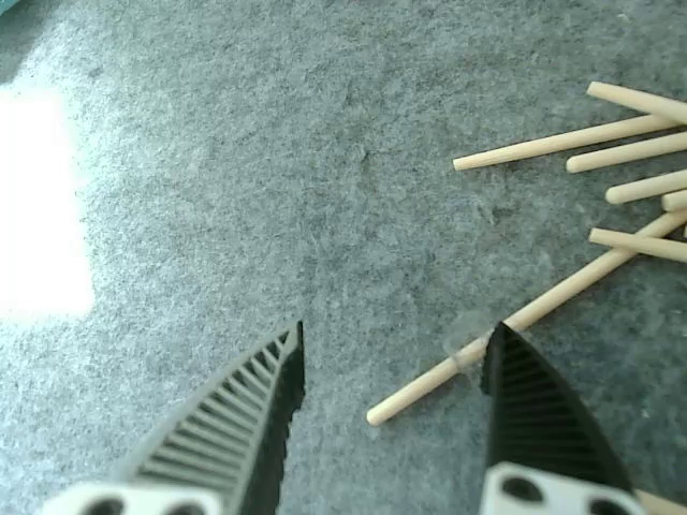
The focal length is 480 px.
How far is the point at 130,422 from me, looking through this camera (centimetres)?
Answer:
20.1
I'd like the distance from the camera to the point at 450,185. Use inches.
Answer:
7.4
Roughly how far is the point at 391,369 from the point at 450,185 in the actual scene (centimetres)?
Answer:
7.4
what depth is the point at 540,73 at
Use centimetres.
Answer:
19.0
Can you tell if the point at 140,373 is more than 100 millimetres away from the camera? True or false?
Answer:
True
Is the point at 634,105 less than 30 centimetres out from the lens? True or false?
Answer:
True
